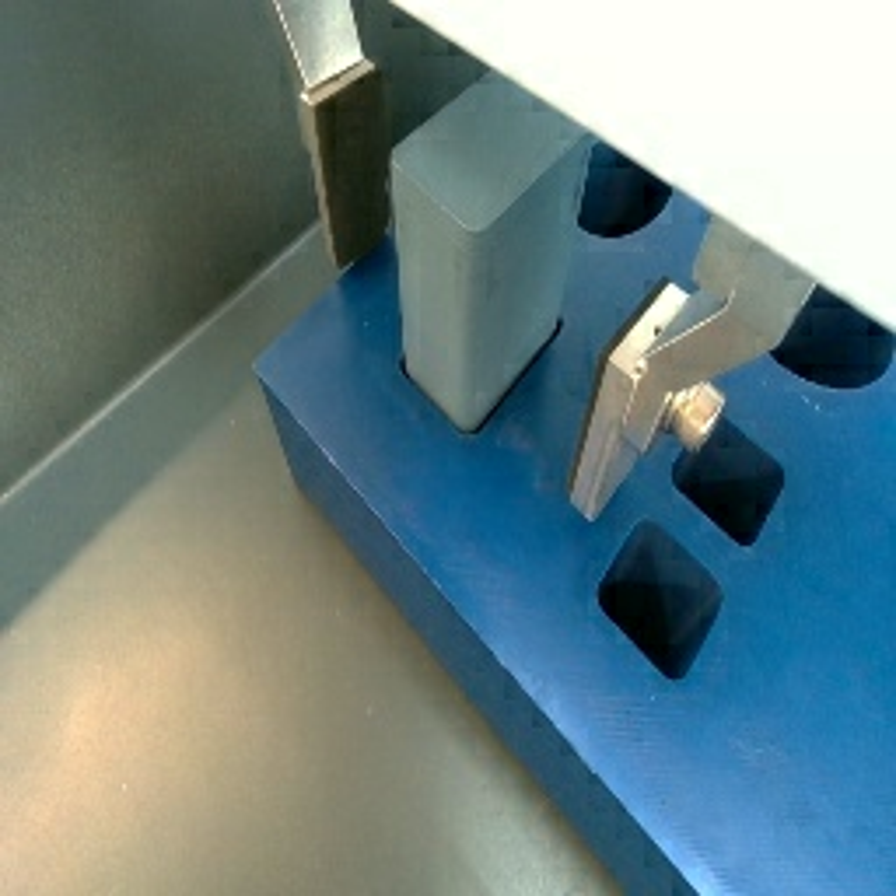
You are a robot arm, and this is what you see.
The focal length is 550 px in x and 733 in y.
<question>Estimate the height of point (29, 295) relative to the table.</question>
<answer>roughly 37 millimetres</answer>
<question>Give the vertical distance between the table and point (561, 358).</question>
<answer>roughly 50 millimetres</answer>
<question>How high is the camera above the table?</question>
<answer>roughly 171 millimetres</answer>
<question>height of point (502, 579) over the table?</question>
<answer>roughly 49 millimetres</answer>
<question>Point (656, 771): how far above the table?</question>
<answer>roughly 51 millimetres</answer>
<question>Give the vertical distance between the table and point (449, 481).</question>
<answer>roughly 51 millimetres</answer>
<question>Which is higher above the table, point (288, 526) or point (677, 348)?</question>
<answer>point (677, 348)</answer>
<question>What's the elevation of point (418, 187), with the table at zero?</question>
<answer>roughly 100 millimetres</answer>
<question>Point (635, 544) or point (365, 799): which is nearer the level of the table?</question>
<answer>point (365, 799)</answer>
